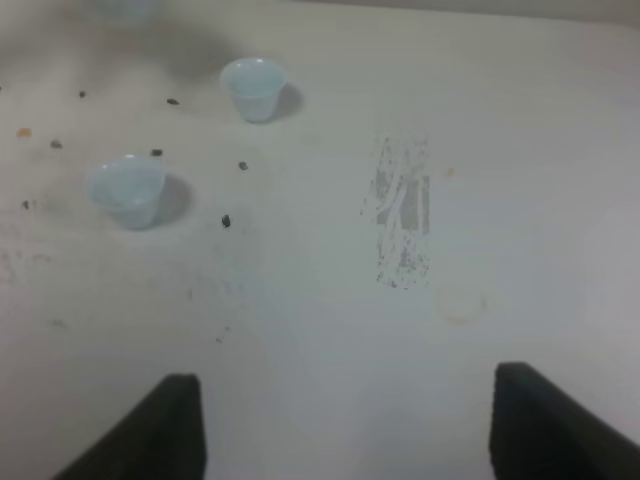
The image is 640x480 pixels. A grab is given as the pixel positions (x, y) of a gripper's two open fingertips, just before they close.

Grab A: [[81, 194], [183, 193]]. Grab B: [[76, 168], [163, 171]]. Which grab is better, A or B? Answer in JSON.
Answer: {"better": "A", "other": "slips"}

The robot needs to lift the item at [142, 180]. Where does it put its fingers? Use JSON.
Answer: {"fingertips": [[82, 205], [178, 192]]}

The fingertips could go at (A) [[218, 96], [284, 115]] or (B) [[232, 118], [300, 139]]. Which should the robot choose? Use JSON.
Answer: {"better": "A", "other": "finger_hits_object"}

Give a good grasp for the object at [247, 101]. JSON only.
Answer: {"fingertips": [[212, 99], [295, 97]]}

